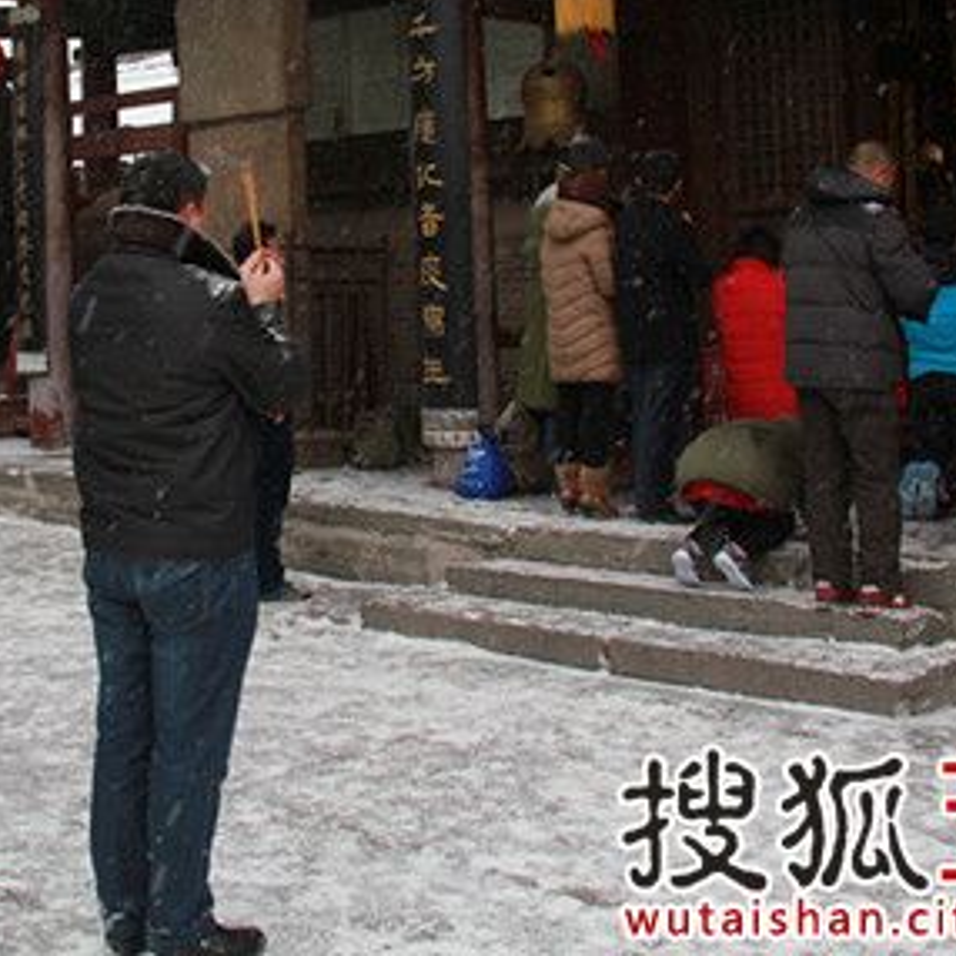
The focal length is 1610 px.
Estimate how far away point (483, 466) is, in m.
7.309
